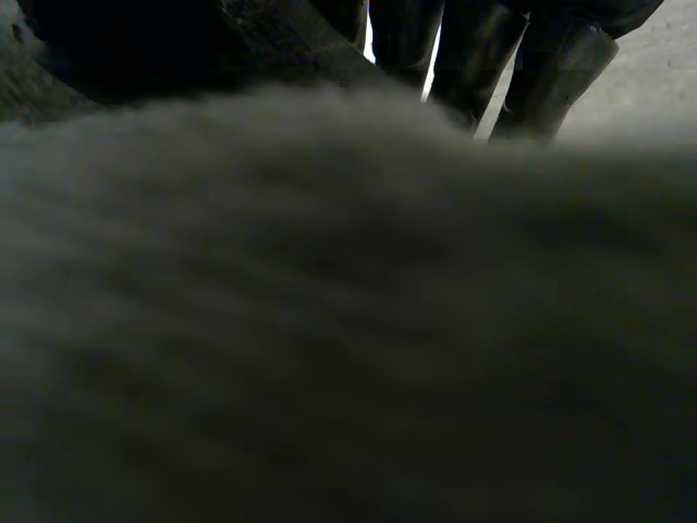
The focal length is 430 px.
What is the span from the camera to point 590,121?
0.477 m

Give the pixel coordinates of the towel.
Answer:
[350, 327]

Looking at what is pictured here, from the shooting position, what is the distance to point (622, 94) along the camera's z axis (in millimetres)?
460

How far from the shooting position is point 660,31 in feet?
1.460

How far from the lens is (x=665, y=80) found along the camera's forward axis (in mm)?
439

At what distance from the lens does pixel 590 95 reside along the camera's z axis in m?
0.480

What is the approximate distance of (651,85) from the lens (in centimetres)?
44.5

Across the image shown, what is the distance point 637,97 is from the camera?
45.2cm
